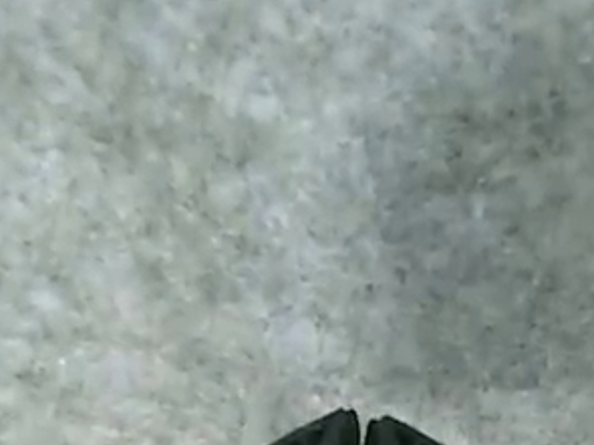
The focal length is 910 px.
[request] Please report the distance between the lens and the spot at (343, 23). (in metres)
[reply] It's 0.119 metres away.
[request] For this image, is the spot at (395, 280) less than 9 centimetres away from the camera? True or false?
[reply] False
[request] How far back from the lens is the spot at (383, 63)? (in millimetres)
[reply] Roughly 119 millimetres from the viewpoint.
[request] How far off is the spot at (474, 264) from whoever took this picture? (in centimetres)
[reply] Estimated at 12.2 centimetres.
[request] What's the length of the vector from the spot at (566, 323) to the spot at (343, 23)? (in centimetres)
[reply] About 5.0 centimetres apart.
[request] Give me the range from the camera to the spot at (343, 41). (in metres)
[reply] It's 0.119 metres away.
